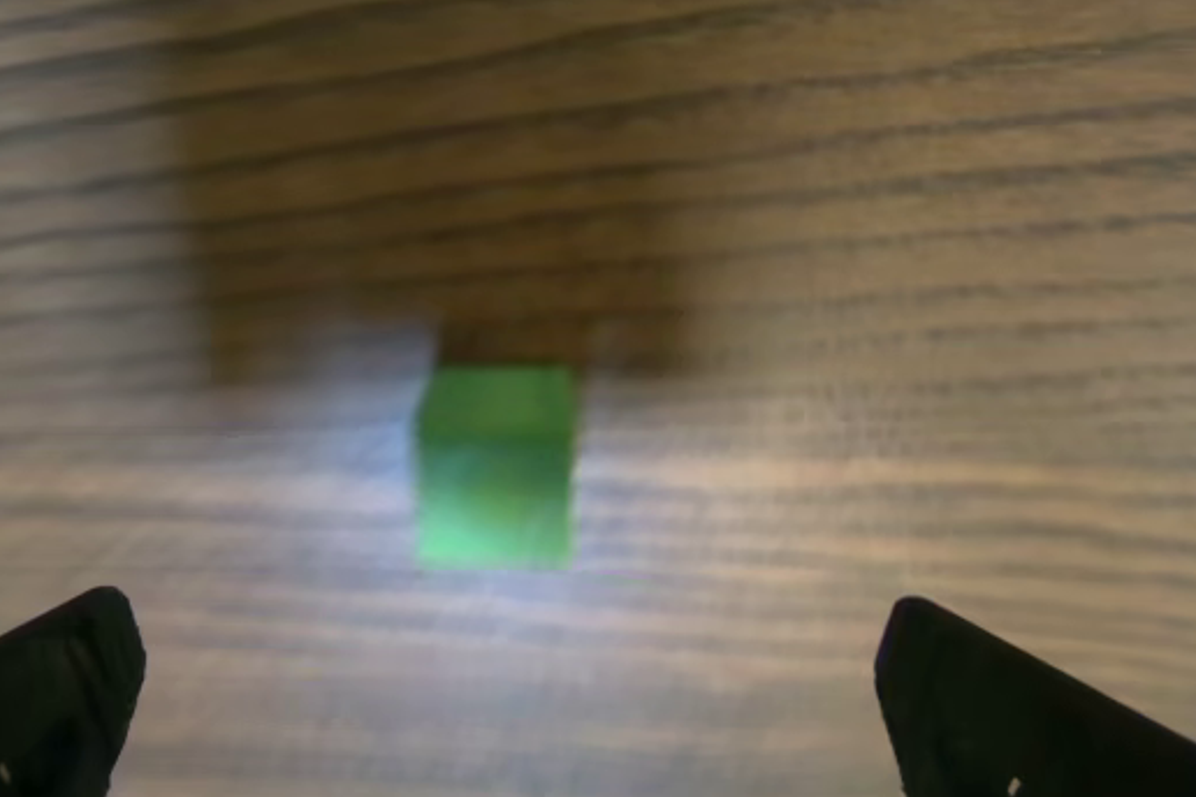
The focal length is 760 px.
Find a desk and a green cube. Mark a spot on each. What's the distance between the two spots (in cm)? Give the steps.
Desk: at (972, 188), depth ~ 13.3 cm
Green cube: at (497, 466), depth ~ 12.2 cm
Gap in the image plane ~ 9.7 cm
Depth gap = 13.3 - 12.2 = 1.1 cm
Straight-line distance = sqrt(gap in the image plane**2 + depth gap**2) = sqrt(9.7**2 + 1.1**2) = 9.8 cm
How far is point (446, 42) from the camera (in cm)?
12.8
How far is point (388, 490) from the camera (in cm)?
15.5
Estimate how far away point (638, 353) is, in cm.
14.5
